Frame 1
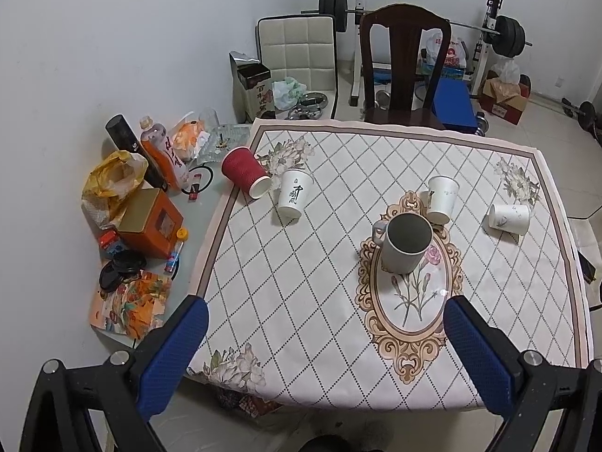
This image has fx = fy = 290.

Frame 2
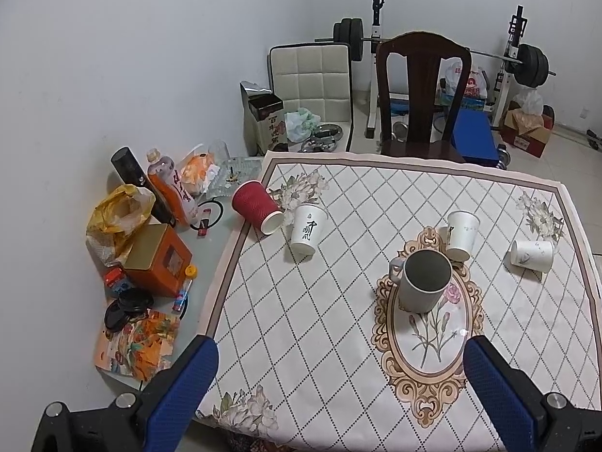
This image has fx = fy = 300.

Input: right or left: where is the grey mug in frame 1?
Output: Right.
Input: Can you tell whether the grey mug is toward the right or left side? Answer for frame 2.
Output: Right.
